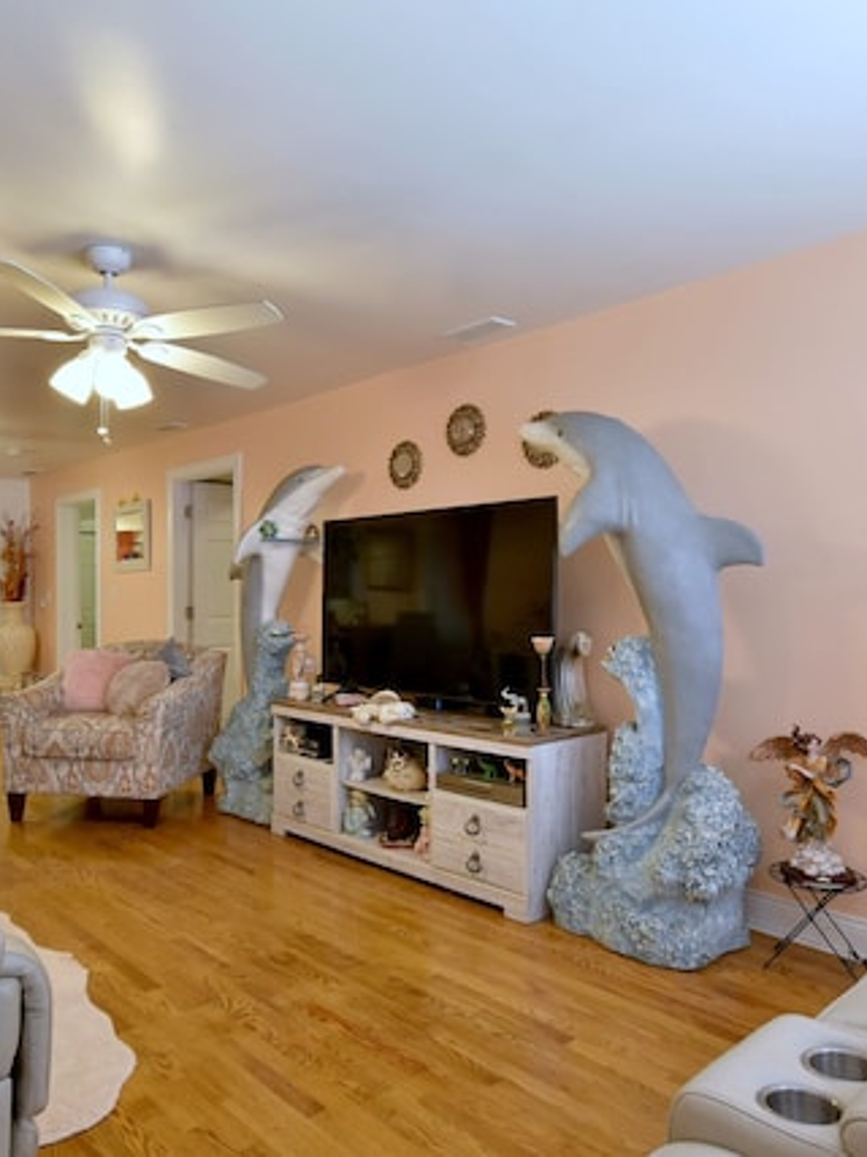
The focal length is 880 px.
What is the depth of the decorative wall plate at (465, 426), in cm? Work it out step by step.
Edges: (466, 402), (466, 457)
Actual size: about 24.8 cm
Size in the image = 457 - 402 = 55 px
Depth = focal length * actual size / size in the image = 880 * 24.8 / 55 = 396.8 cm
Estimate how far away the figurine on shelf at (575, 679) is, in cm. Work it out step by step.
Edges: (575, 631), (573, 727)
Actual size: about 36.3 cm
Size in the image = sqrt((575 - 573)^2 + (727 - 631)^2) = 96 px
Depth = focal length * actual size / size in the image = 880 * 36.3 / 96 = 332.7 cm
